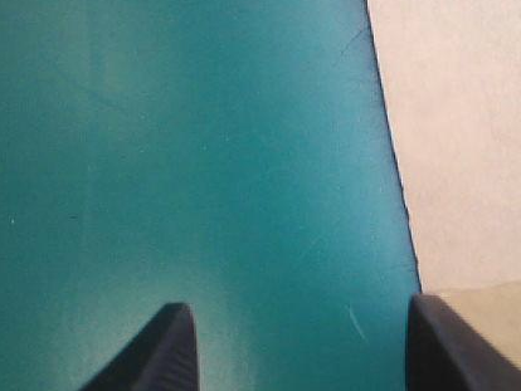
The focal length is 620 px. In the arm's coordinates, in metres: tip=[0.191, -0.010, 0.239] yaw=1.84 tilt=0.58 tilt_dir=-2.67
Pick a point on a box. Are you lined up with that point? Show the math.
Box: pixel (502, 62)
Where the gripper would land: (348, 322)
Error right in the image ≈ 0.078 m
Error up in the image ≈ 0.120 m
Image right, in the arm's axes = (cos(yaw), sin(yaw)) = (cos(1.84), sin(1.84)) = (-0.266, 0.964)
Image up, in the arm's axes = (-sin(yaw), cos(yaw)) = (-0.964, -0.266)
Move = error right × image right + error up × image up = 0.078 × (-0.266, 0.964) + 0.120 × (-0.964, -0.266) = (-0.136, 0.043) m
New position = tip + move = (0.191, -0.010) + (-0.136, 0.043) = (0.055, 0.033) m
Distance to move = √((-0.136)² + 0.043²) = 0.143 m
Lined up (within 0.02 m)? 0.143 ≥ 0.02, so no
